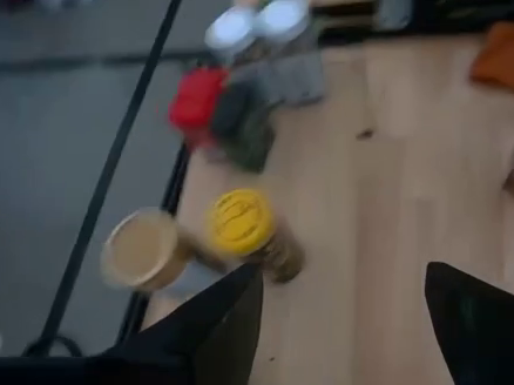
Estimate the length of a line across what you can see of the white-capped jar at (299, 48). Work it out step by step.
Actual size ≈ 4.7 cm
Endpoints: (271, 59), (316, 42)
Apparent size = √((316 - 271)² + (59 - 42)²) = 48 px
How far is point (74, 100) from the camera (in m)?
2.027
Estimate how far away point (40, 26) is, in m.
2.394
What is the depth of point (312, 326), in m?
0.336
